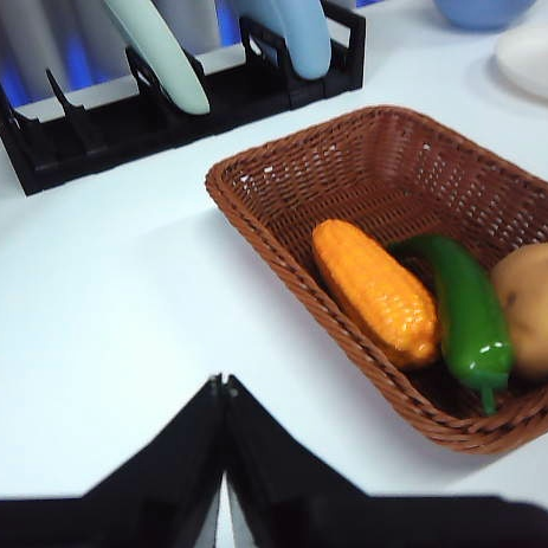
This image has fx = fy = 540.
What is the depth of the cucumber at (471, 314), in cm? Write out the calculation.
Actual span ≈ 3.2 cm
Endpoints: (440, 330), (498, 302)
Span in pixels = √((498 - 440)² + (330 - 302)²) = 64 px
Depth = focal length · actual span / span in pixels = 540 · 3.2 / 64 = 27.0 cm
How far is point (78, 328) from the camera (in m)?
0.41
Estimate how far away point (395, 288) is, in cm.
31.3
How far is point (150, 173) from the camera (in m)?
0.56
